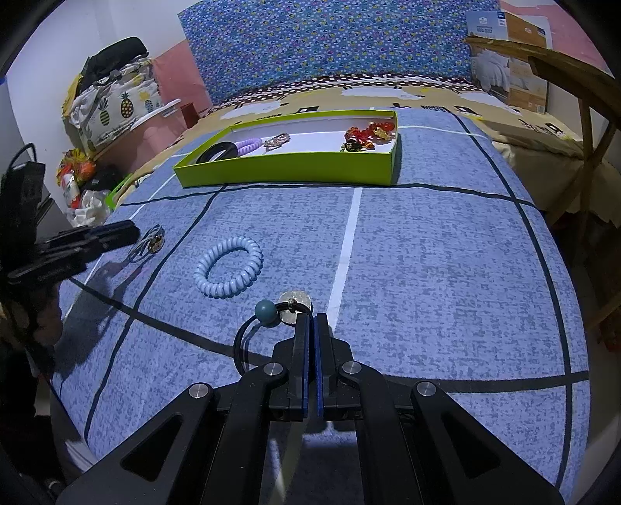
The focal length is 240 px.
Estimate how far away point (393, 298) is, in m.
0.129
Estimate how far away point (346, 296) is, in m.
0.137
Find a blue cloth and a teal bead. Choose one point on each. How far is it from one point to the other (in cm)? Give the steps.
Blue cloth: at (447, 293), depth ≈ 12.2 cm
Teal bead: at (266, 312), depth ≈ 12.9 cm
Gap across the image ≈ 10.5 cm
Depth gap = 12.9 - 12.2 = 0.7 cm
Distance = sqrt(gap across the image^2 + depth gap^2) = sqrt(10.5^2 + 0.7^2) = 10.5 cm
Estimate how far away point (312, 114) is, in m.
0.306
